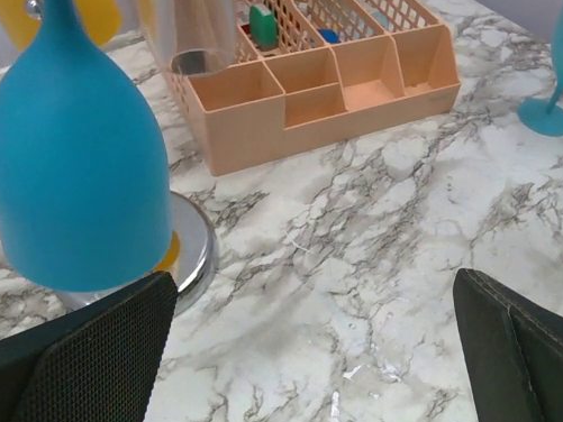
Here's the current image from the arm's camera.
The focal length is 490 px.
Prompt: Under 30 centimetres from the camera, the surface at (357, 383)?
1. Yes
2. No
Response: 2

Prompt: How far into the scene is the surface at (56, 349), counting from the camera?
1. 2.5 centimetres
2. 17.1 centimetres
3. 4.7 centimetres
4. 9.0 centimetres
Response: 4

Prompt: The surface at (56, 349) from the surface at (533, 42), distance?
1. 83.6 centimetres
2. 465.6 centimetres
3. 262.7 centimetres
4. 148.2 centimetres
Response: 1

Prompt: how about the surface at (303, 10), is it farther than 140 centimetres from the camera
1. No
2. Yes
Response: 1

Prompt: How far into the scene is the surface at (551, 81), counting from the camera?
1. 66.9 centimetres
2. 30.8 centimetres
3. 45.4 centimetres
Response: 1

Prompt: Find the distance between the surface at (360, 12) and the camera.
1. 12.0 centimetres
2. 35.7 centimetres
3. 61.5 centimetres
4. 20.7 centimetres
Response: 3

